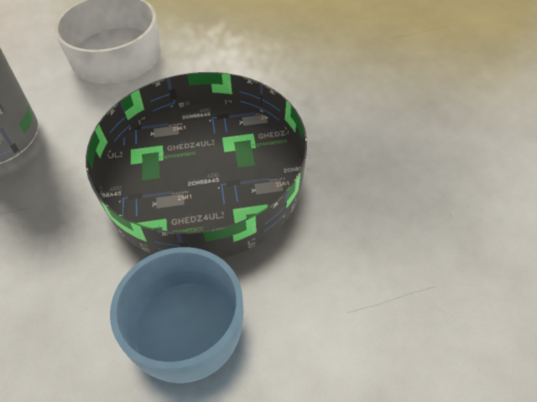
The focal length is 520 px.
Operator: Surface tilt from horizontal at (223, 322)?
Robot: Approx. 0°
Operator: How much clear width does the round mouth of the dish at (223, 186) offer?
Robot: Approx. 13.9 centimetres
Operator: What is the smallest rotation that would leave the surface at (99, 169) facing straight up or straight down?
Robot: Approx. 85°
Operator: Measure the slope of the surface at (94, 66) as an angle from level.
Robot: Approx. 86°
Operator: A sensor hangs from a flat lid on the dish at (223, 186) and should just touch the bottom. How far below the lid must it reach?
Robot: Approx. 2.8 centimetres
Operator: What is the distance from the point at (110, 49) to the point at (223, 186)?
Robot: Approx. 14.9 centimetres
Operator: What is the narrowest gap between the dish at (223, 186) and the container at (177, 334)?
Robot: Approx. 0.8 centimetres
